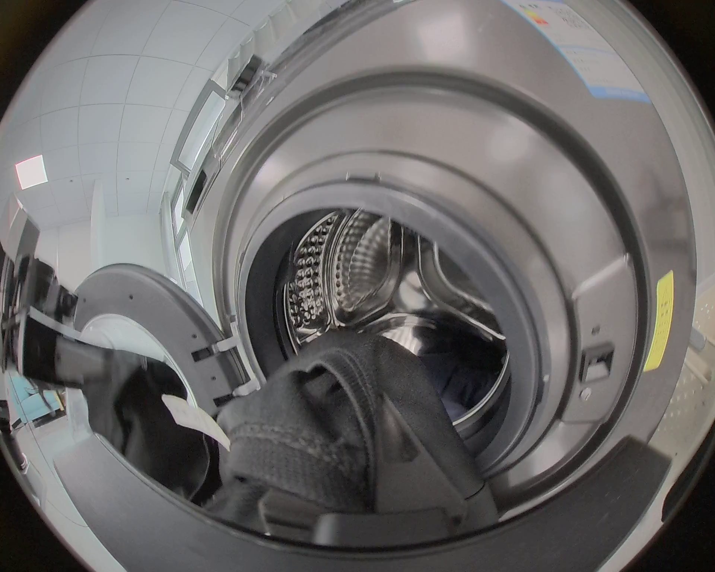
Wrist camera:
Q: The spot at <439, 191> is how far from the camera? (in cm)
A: 9.2 cm.
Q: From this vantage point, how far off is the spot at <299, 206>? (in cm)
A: 13.6 cm.
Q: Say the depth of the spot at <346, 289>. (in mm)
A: 520 mm.
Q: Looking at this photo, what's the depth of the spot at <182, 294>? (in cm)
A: 23.2 cm.
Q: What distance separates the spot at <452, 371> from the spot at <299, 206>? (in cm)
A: 35.4 cm.
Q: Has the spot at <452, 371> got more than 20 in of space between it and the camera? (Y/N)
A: N.
